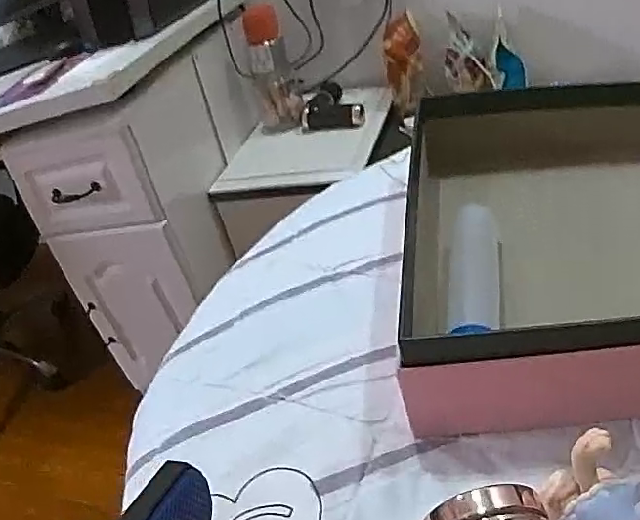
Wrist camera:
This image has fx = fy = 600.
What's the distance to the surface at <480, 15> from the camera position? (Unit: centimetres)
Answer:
It's roughly 113.4 cm from the lens.
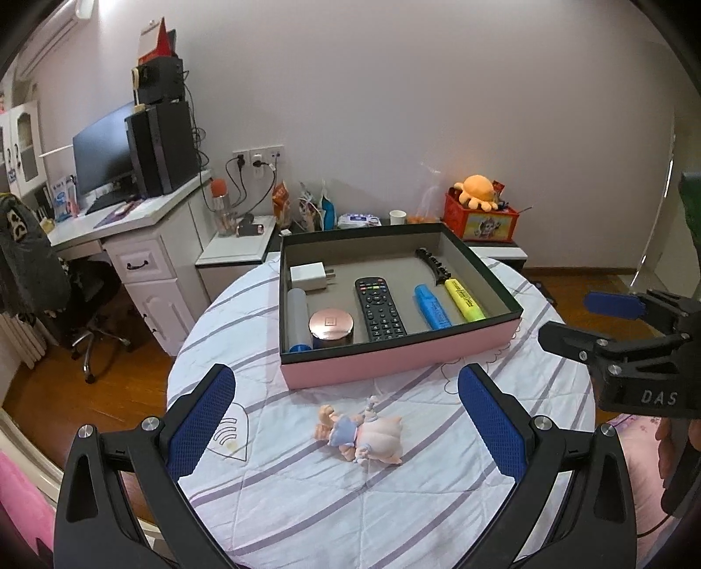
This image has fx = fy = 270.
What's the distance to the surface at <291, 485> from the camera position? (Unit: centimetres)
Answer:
It's roughly 18.7 cm from the lens.
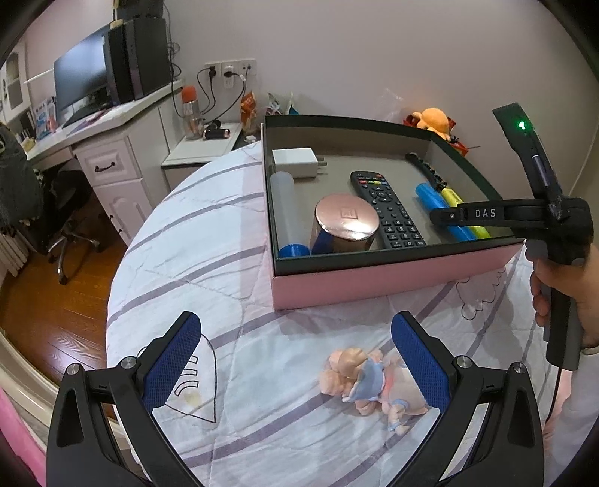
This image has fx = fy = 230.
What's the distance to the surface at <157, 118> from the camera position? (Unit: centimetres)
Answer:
It's roughly 70.7 cm from the lens.
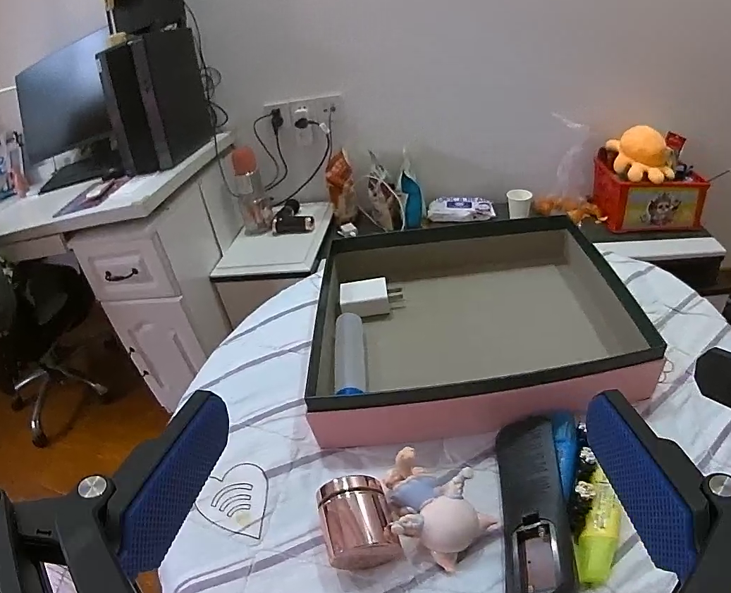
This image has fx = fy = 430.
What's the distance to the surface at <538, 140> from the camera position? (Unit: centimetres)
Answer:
It's roughly 116.8 cm from the lens.
